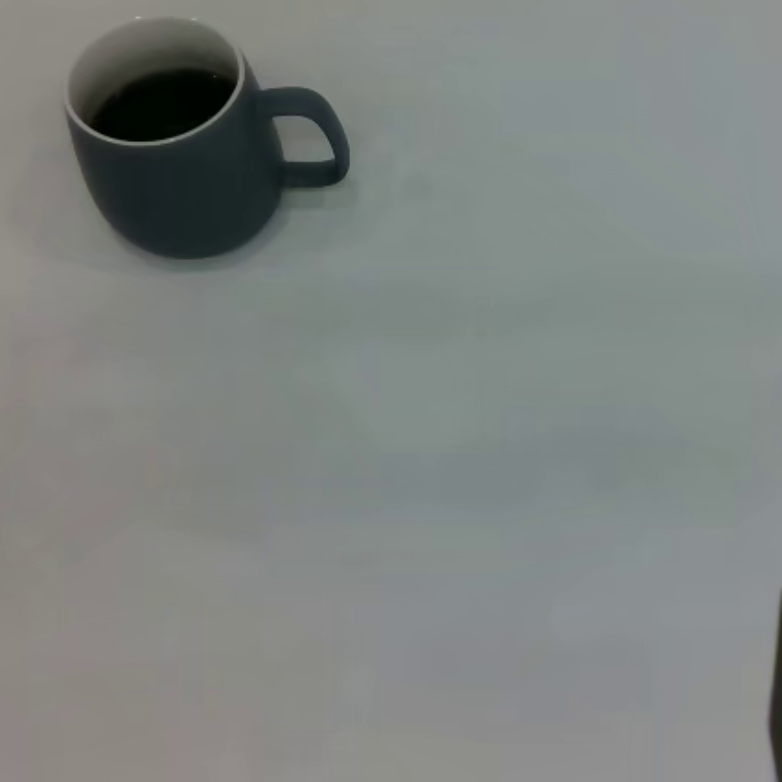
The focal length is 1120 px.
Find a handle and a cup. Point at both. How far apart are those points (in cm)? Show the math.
Handle: pixel (280, 102), depth ≈ 55.1 cm
Cup: pixel (190, 194), depth ≈ 52.1 cm
Difference across the image ≈ 6.1 cm
Depth difference = 55.1 - 52.1 = 3.0 cm
Straight-line distance = √(difference across the image² + depth difference²) = √(6.1² + 3.0²) = 6.8 cm
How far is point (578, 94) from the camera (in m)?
0.614
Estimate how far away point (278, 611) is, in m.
0.470
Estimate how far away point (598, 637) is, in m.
0.469
